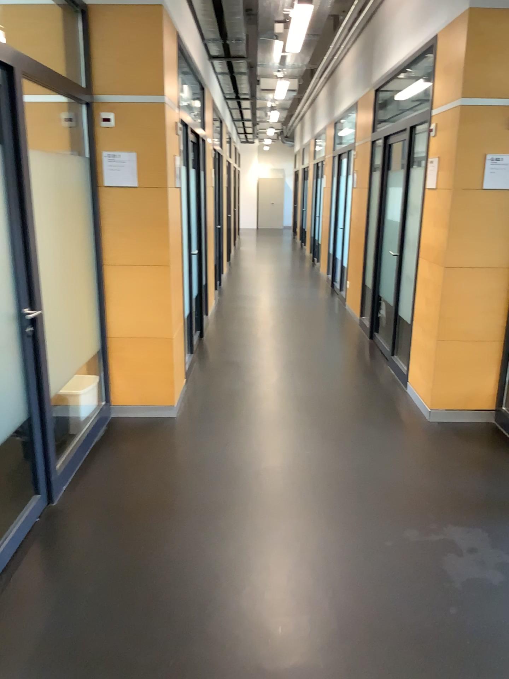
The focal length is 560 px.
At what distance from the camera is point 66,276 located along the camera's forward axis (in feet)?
12.1

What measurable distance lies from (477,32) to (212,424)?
299cm

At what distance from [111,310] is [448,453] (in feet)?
7.71

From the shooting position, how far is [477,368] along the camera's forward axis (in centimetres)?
383

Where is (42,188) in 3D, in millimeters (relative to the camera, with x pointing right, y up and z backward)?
(-1322, 900, -3533)

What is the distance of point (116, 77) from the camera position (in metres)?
3.42

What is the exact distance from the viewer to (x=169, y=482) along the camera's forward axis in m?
3.09

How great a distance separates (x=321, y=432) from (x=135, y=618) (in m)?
1.89

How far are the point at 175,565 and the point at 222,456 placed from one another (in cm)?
103

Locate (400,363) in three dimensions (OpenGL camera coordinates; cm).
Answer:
(119, -25, -457)

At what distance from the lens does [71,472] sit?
3.10 metres

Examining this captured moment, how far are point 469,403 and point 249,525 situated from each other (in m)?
2.01

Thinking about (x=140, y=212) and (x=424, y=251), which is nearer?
(x=140, y=212)

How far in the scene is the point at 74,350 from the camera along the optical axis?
3.72m

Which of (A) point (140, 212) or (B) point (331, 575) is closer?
(B) point (331, 575)

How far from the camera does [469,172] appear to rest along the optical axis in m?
3.57

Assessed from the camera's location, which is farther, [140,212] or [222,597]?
[140,212]

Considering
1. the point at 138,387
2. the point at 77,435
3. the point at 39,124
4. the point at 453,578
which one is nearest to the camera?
the point at 453,578

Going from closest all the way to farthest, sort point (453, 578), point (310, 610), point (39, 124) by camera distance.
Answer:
point (310, 610), point (453, 578), point (39, 124)

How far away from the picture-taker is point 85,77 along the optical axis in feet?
11.2

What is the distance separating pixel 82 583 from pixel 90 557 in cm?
17

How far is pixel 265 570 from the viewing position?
7.86 ft

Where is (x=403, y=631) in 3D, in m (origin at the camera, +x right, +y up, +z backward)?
(0.55, -1.10, -2.08)
